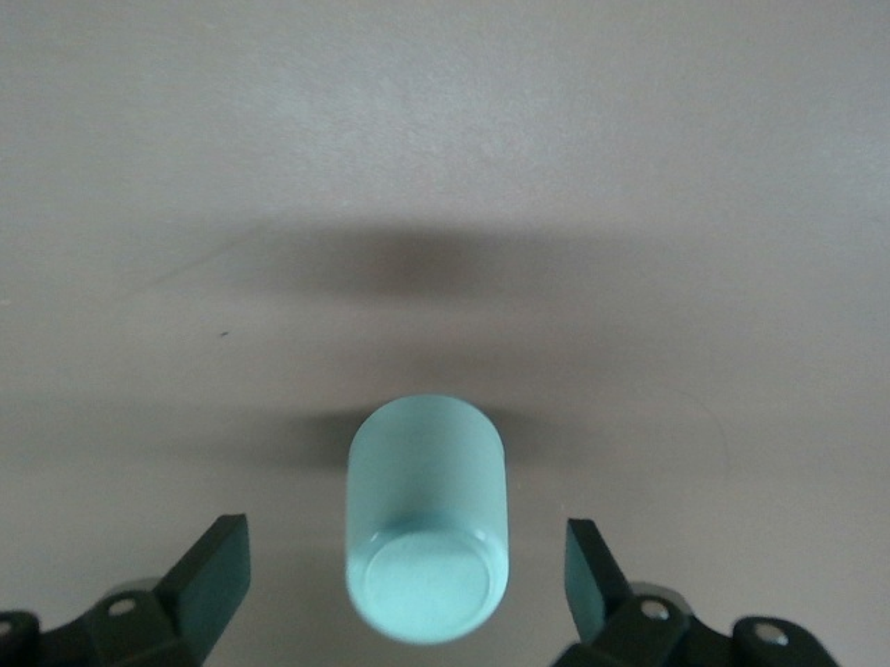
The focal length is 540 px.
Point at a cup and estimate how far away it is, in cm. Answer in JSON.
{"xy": [424, 535], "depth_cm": 17.0}
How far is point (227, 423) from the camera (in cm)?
24.9
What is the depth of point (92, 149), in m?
0.215
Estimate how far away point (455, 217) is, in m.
0.229
